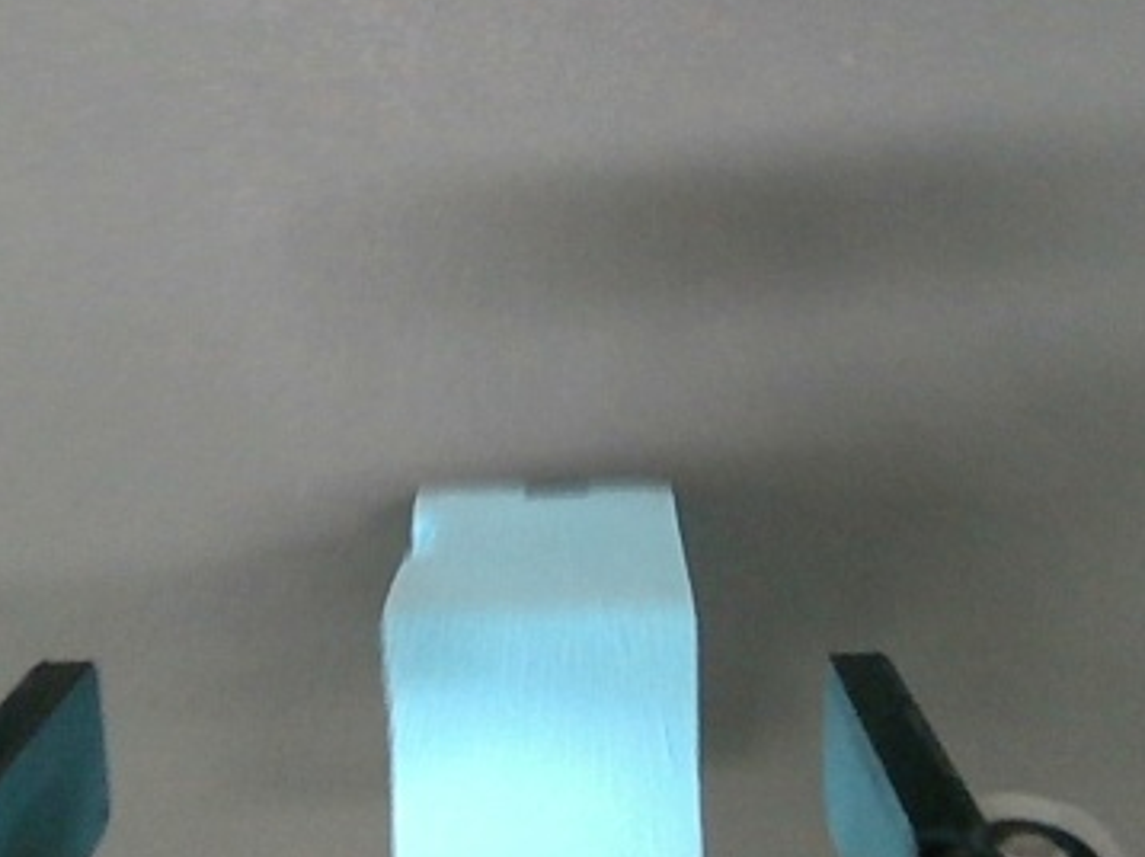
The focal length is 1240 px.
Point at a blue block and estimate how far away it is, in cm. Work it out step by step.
Location: (545, 698)
Opposite edges: (389, 701), (699, 695)
Apparent size = √((699 - 389)² + (701 - 695)²) = 310 px
Actual size ≈ 5.6 cm
Depth = focal length · actual size / apparent size = 1240 · 5.6 / 310 = 22.4 cm
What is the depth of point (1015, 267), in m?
0.273
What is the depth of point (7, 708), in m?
0.136
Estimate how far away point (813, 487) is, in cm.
28.2
